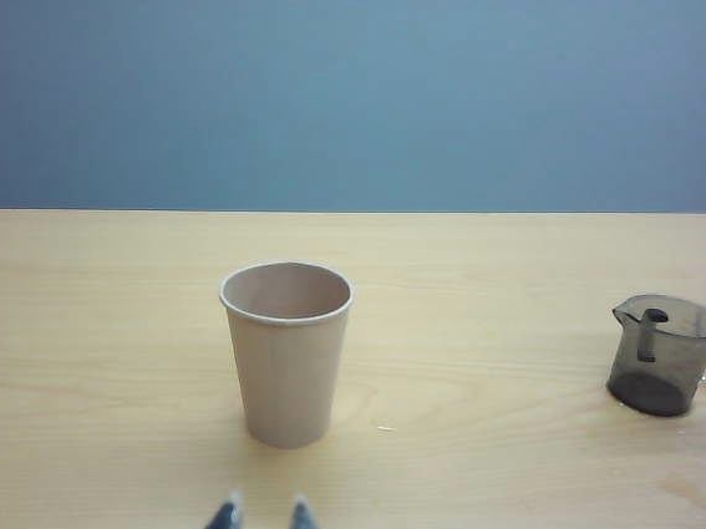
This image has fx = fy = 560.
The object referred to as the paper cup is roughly 11 centimetres long.
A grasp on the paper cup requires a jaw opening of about 6 centimetres.
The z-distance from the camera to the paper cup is 35 centimetres.
